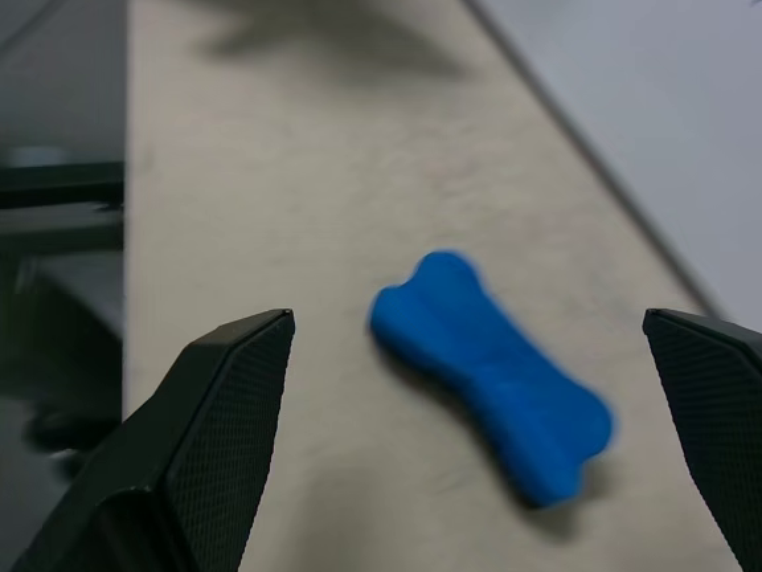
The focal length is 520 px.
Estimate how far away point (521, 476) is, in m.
0.143
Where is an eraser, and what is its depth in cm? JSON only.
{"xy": [492, 396], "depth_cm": 15.0}
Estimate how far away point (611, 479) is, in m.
0.151
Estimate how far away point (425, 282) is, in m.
0.167
